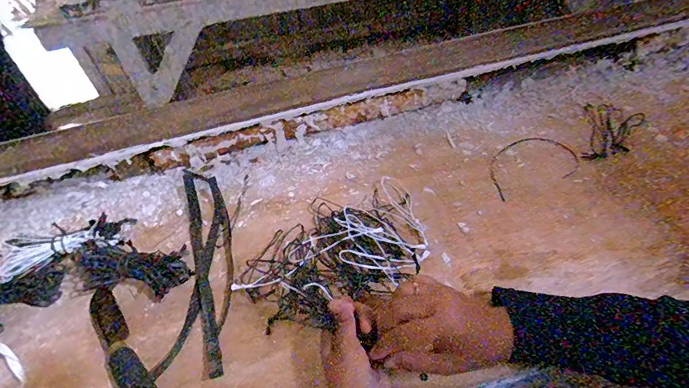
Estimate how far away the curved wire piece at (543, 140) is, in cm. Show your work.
Edge pixels: (491, 180), (572, 149)
Physical size ~ 13.5 cm
Size in pixels = sqrt((572 - 491)**2 + (180 - 149)**2) = 87 px
Focal length ~ 380 px
Distance from the camera = focal length * physical size / size in pixels = 380 * 13.5 / 87 = 59.0 cm
